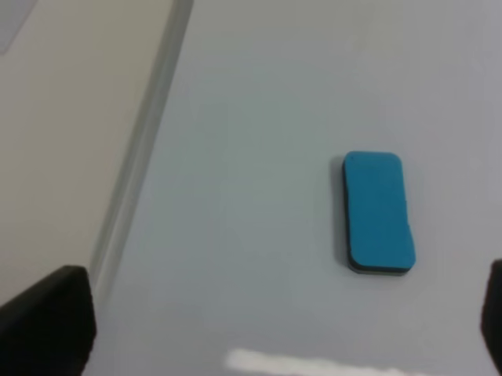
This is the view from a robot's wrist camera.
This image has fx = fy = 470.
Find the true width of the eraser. 4.7 cm.
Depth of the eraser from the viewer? 37.2 cm.
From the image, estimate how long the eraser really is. 10.3 cm.
